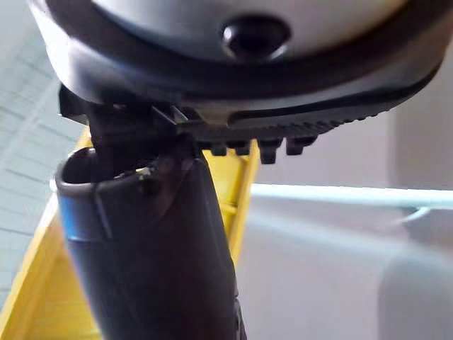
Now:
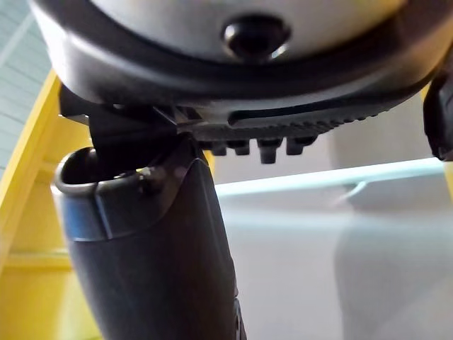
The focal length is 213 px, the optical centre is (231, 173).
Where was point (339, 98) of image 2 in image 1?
on the gripper
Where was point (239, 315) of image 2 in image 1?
on the gripper
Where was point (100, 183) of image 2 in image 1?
on the gripper
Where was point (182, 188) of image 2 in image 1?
on the gripper
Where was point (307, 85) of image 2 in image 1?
on the gripper
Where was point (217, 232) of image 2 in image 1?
on the gripper
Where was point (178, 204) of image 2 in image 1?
on the gripper
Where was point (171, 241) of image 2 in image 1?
on the gripper
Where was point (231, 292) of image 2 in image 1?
on the gripper
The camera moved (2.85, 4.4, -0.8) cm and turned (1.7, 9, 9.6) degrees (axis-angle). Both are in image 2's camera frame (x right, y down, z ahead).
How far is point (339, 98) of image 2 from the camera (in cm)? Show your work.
Same point in image 1: it moves with the camera, so can't triangulate
Depth by eye ~ 6.5 cm
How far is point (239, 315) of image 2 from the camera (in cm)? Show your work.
Same point in image 1: it moves with the camera, so can't triangulate
Depth by eye ~ 10.4 cm
